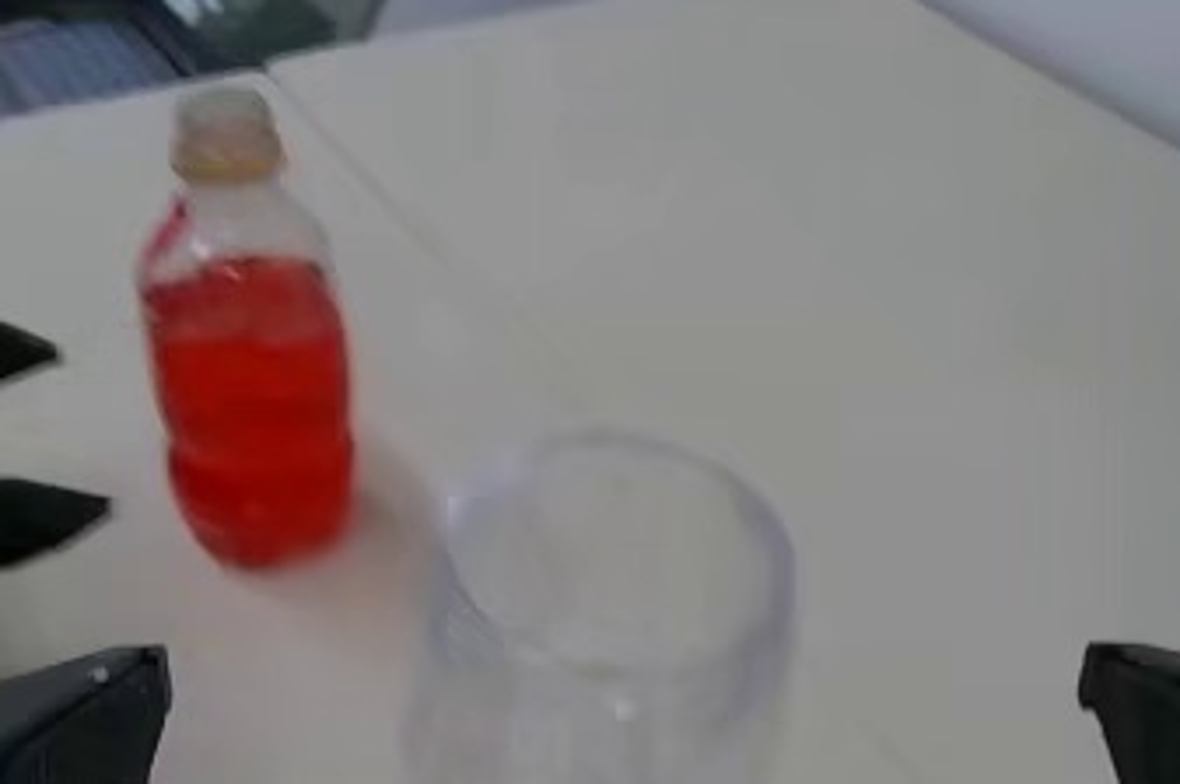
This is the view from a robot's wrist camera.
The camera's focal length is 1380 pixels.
Operator: The bottle length?
Robot: 149 mm
Operator: Before I pick it up, is the bottle wider than 110 mm? Yes or no?
Robot: no
Operator: What does the yellowish cap measure across?
Robot: 28 mm
